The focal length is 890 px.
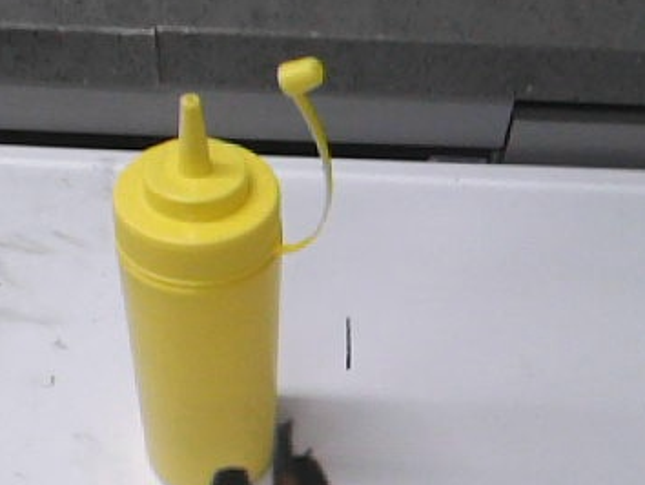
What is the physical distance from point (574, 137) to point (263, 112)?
201 mm

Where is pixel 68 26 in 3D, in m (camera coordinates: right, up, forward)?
(-0.151, 0.128, 0.531)

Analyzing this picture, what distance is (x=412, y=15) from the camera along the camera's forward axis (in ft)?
1.834

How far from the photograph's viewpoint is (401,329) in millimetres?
493

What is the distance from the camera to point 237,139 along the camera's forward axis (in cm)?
60.4

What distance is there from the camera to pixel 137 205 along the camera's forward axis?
306mm

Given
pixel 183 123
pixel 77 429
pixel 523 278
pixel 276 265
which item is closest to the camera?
pixel 183 123

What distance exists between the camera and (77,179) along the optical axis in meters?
0.572

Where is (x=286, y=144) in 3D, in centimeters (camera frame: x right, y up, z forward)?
(-2.4, 6.5, 60.7)

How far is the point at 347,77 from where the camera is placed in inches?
21.75

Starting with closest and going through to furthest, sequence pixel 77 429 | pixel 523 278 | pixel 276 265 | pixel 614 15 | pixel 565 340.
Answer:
pixel 276 265
pixel 77 429
pixel 565 340
pixel 523 278
pixel 614 15

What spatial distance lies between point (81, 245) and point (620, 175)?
1.137 ft

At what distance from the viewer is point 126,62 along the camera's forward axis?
545 mm

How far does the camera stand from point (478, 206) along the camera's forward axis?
0.574 metres

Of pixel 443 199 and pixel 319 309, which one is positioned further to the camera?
pixel 443 199

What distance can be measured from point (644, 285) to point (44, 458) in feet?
1.125

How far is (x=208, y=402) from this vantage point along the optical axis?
35.3 centimetres

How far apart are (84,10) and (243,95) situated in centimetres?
11.0

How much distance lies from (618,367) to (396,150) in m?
0.209

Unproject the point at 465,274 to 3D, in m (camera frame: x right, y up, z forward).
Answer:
(0.082, -0.019, 0.527)

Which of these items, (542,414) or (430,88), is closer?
(542,414)

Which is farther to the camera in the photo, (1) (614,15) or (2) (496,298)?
(1) (614,15)

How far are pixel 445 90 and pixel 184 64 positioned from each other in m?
0.159
